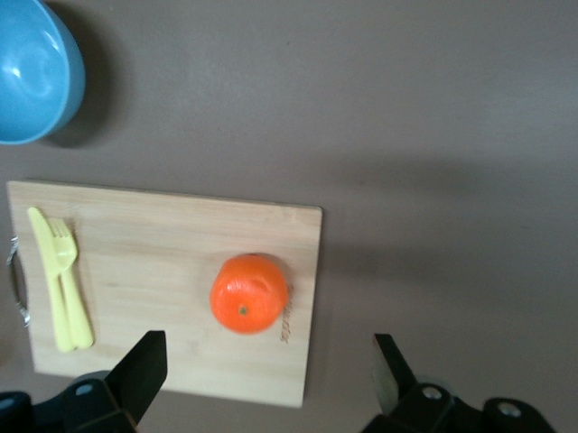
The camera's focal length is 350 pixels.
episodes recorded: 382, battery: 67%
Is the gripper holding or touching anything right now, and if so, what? Nothing, it's empty
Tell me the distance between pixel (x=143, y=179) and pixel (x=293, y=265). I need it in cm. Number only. 18.0
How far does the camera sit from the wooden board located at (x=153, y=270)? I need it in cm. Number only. 37.6
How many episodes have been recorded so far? So far, 382 episodes have been recorded.
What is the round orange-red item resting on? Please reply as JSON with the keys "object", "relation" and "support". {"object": "round orange-red item", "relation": "on", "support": "wooden board"}
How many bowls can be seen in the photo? One bowl
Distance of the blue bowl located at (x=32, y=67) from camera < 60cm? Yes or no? Yes.
